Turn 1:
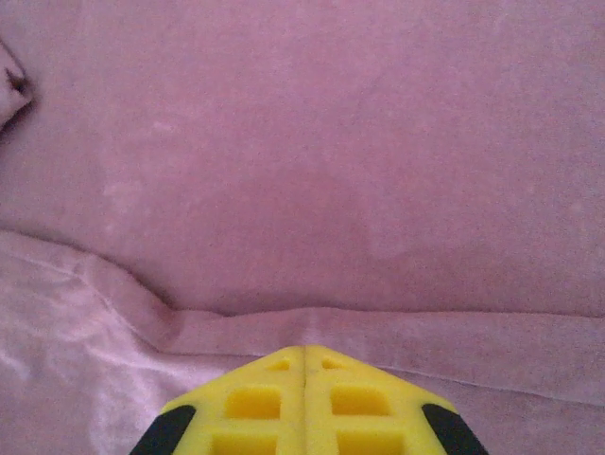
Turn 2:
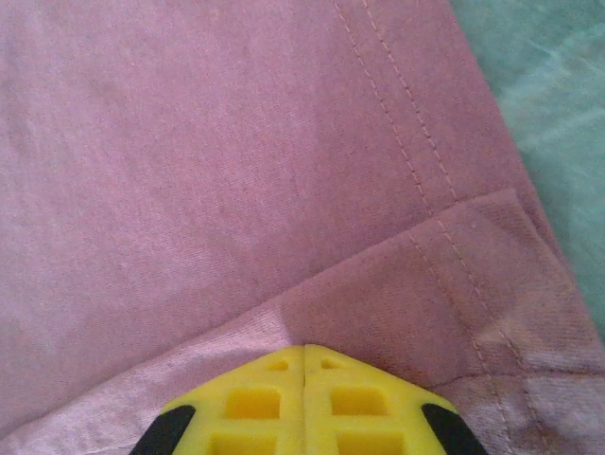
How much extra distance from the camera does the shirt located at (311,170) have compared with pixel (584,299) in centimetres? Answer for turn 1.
2.8 centimeters

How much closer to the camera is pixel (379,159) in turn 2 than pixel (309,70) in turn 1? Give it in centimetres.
5.2 centimeters

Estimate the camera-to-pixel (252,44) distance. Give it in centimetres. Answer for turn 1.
14.6 centimeters

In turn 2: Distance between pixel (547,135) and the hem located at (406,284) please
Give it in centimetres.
4.1 centimeters

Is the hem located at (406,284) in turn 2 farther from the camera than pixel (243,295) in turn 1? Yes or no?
No

